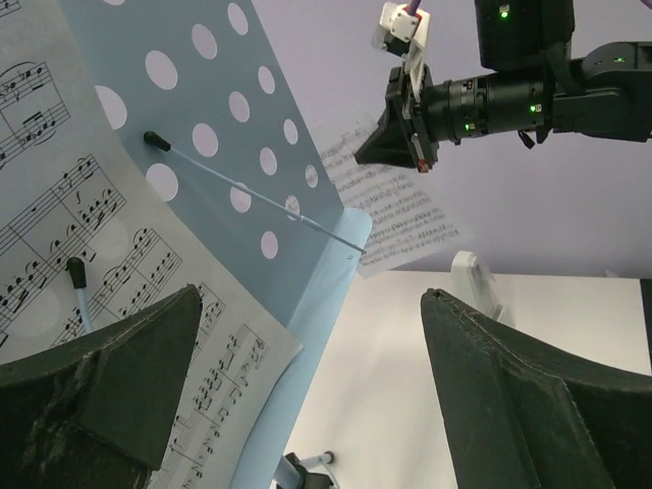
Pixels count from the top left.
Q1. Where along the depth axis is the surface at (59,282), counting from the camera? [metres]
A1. I'd say 0.164 metres.

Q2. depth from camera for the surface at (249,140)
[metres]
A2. About 0.273 metres.

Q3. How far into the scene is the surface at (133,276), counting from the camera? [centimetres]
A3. The depth is 19.3 centimetres.

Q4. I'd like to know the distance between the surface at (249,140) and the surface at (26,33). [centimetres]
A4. Looks like 13.3 centimetres.

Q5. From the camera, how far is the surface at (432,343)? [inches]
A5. It's 5.4 inches away.

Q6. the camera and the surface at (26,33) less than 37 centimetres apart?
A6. Yes

